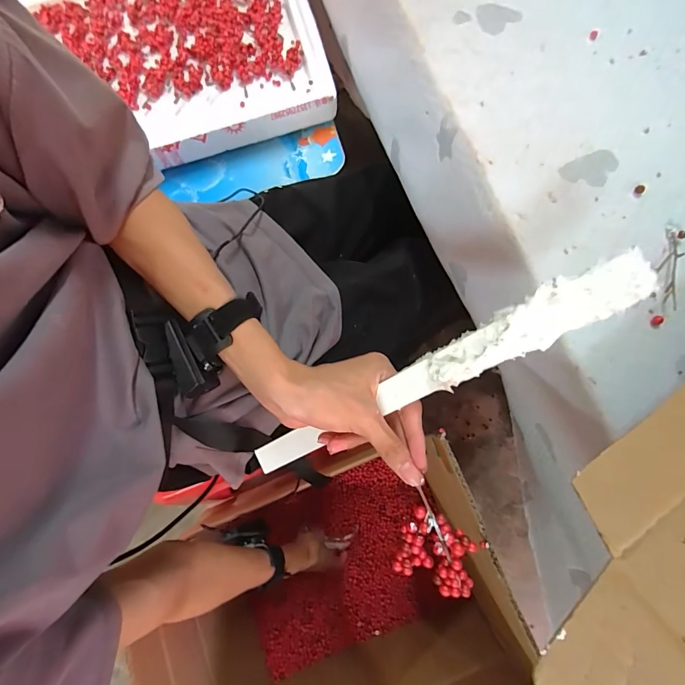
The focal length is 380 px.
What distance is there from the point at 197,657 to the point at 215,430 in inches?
14.31

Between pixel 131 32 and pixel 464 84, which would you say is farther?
pixel 131 32

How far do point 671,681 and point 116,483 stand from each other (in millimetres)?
337

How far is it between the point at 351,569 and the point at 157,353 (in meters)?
0.64

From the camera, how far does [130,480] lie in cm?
25.7

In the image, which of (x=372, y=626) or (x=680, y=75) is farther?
(x=372, y=626)

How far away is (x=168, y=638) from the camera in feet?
1.53

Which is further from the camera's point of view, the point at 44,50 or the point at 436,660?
the point at 436,660

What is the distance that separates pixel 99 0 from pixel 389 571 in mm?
1210

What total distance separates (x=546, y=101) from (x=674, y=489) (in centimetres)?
36.7

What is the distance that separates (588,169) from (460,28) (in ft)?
0.69

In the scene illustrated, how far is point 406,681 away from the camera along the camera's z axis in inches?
21.67

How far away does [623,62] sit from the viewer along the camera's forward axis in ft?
1.32

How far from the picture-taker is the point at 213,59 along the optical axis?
0.64m

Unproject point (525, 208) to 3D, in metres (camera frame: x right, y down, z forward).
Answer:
(0.169, -0.123, 0.357)

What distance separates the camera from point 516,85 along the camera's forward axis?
399mm

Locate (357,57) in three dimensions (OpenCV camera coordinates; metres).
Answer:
(0.020, -0.404, 0.549)

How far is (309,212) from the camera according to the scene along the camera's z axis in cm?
53.7

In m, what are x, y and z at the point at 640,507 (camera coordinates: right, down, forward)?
(0.180, 0.100, 0.233)

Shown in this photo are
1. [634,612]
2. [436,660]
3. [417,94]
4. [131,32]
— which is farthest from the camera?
[131,32]

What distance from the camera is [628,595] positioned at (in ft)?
0.71

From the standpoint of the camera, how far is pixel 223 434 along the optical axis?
35.6cm

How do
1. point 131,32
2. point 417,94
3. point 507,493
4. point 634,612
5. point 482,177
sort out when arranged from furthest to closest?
point 507,493 → point 131,32 → point 417,94 → point 482,177 → point 634,612
